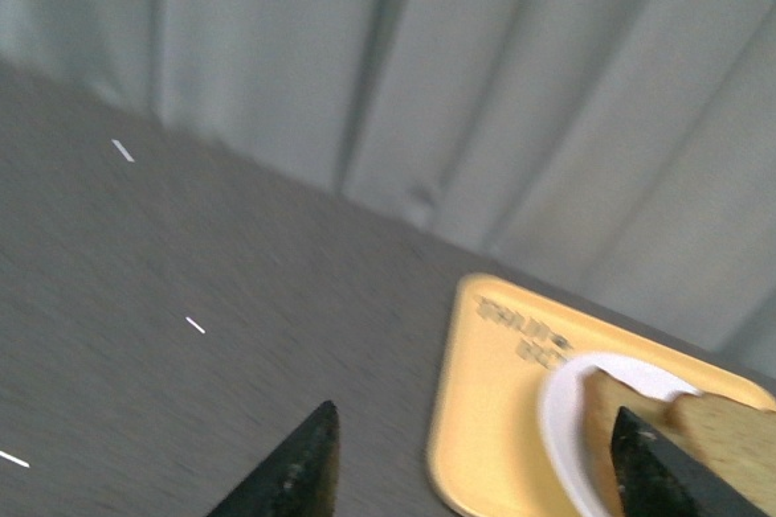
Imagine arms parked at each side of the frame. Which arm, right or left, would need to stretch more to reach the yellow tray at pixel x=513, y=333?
Left.

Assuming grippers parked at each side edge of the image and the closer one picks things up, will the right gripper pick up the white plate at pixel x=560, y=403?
Yes.

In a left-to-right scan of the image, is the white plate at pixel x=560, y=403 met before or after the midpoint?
After.

